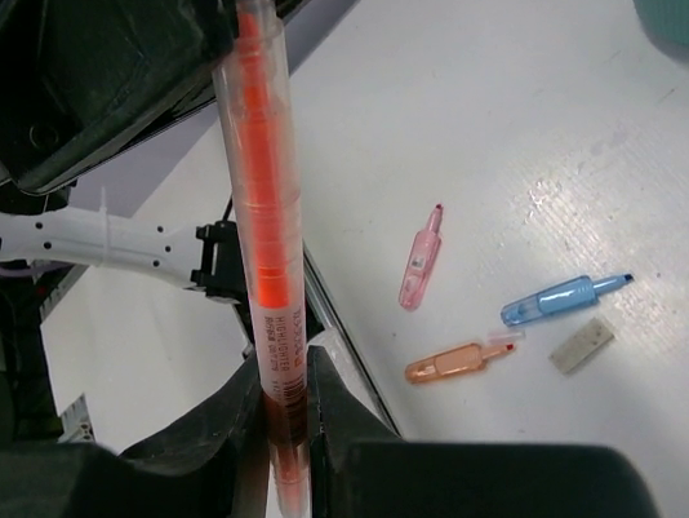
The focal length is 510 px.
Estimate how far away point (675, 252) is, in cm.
41.8
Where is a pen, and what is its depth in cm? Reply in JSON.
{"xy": [576, 293], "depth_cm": 44.8}
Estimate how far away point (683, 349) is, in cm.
40.5
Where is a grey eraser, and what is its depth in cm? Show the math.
Pixel: (581, 345)
Edge pixels: (556, 366), (606, 325)
Size in the image = sqrt((606 - 556)^2 + (366 - 325)^2) = 65 px
Real size ≈ 5.4 cm
Depth = focal length * real size / size in the image = 510 * 5.4 / 65 = 42.4 cm
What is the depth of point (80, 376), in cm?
91.0
